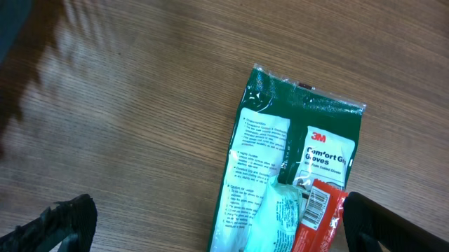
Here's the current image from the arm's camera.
Query: In the image, to point at the red tube-like pack at (323, 215), up or down for the end effector?
Result: Should be down.
Query: Lateral offset, tool tip to the red tube-like pack at (323, 215)? No need to be exact.
Result: I'd say 0.08 m to the right.
Query: Which way, and how far, should the hand shift sideways to be centered on the green packet? No need to be exact.
Result: About 0.07 m to the right.
Query: How much more forward travel do the fingers need to be level with the green packet? No need to be exact.
Result: That'd be 0.13 m.
Query: find the forward offset of the red tube-like pack at (323, 215) from the fingertips along the approach axis
No need to be exact.
Result: 0.06 m ahead.
